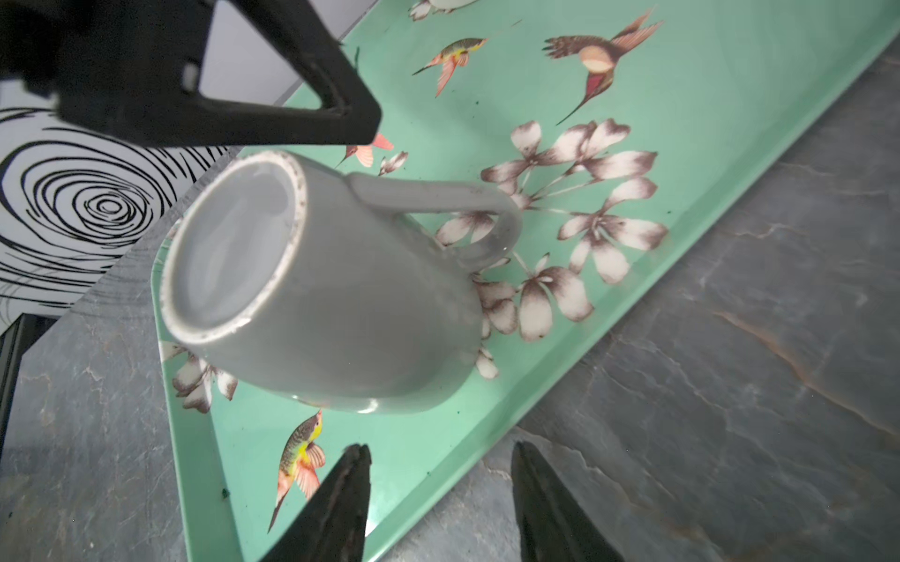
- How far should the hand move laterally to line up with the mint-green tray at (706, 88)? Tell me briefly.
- Just about 13.0cm to the right.
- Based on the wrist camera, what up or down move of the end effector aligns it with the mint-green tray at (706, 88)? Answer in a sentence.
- You need 9.6cm up.
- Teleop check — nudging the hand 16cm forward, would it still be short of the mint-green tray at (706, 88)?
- No
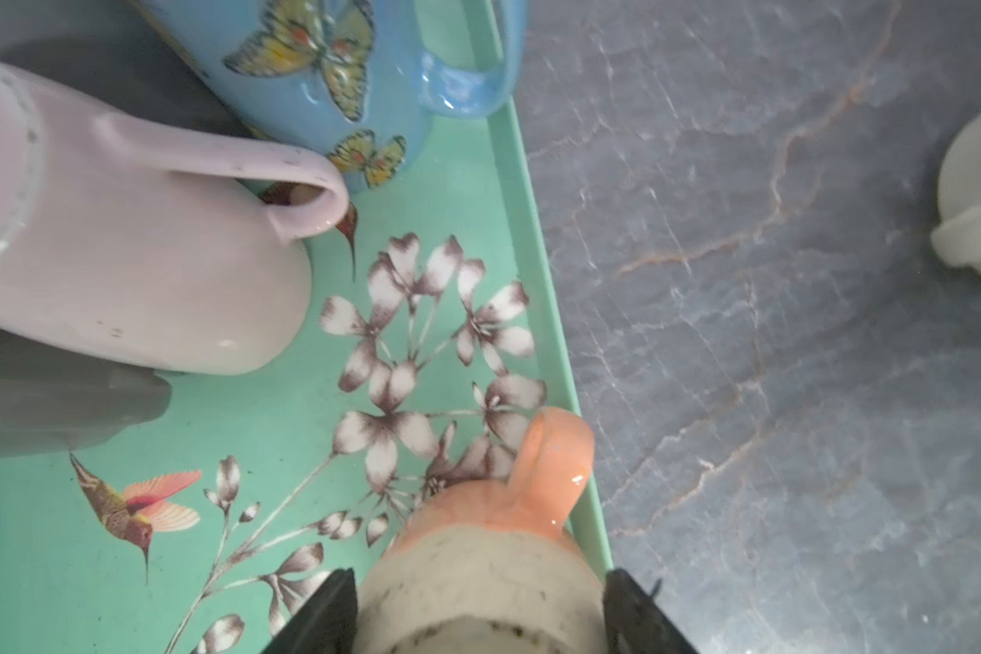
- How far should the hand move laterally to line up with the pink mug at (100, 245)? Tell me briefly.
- Just about 9.8cm to the left.
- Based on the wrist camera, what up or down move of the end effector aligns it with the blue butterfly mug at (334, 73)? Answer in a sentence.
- You need 10.8cm up.
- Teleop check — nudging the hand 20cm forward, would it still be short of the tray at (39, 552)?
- No
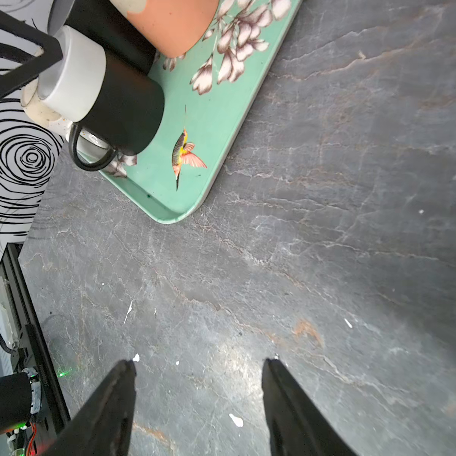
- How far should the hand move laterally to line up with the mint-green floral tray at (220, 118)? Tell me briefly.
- Just about 2.3cm to the right.
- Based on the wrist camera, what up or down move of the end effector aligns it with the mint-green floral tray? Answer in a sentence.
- You need 6.5cm up.
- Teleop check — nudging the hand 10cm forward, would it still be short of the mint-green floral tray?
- Yes
